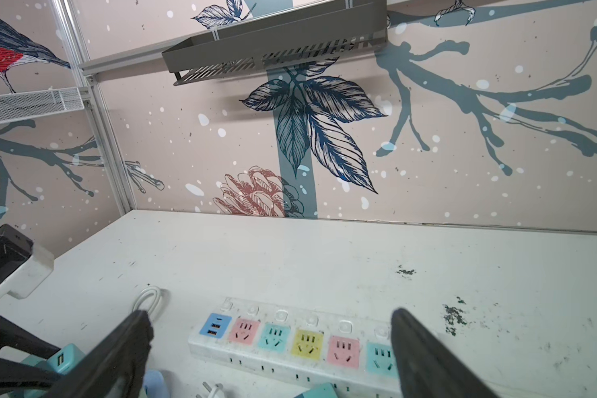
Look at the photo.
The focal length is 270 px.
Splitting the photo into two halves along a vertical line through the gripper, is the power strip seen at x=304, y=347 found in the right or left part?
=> right
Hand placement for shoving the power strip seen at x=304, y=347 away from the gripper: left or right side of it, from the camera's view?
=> left
